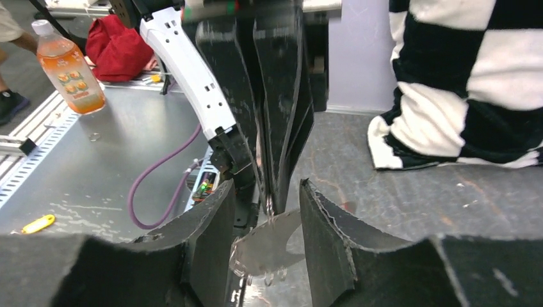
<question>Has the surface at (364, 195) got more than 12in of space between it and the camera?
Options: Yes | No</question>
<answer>Yes</answer>
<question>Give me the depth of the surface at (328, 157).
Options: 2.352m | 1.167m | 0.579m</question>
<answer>0.579m</answer>
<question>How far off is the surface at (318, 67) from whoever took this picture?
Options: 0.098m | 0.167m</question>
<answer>0.167m</answer>
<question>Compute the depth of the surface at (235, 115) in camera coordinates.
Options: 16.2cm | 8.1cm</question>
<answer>16.2cm</answer>
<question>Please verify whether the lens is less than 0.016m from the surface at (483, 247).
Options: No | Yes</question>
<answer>No</answer>
